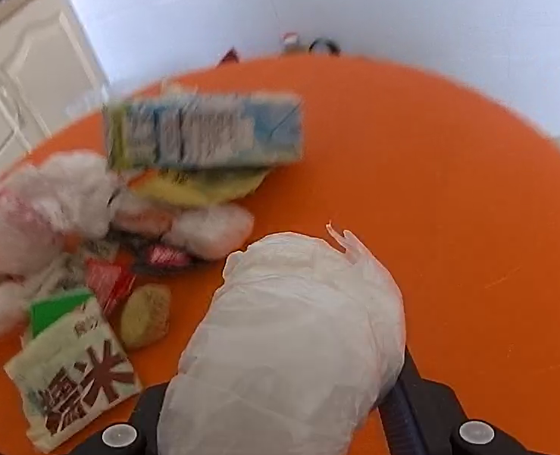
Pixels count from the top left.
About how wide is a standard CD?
A standard CD is 12 centimetres in diameter.
Which of these two is further from the camera: the spot at (539, 8), the spot at (89, 223)?
The spot at (539, 8).
What distance is the spot at (69, 214) from the camera at?
The depth is 28.2 centimeters.
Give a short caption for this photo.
Packaging and plastic bags cluttering a tabletop
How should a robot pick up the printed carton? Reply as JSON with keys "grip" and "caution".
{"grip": "grasp it across its narrow sides", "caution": "squeeze gently so it does not crush, and avoid dragging nearby items"}
Camera-wise, the spot at (92, 38) or the white plastic bag seen at (280, 393), which is closer?
I'd say the white plastic bag seen at (280, 393).
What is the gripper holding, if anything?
It appears to be holding a crumpled, whitish plastic bag.
What is the depth value of the round orange table seen at (493, 258)?
I'd say 22.4 centimeters.
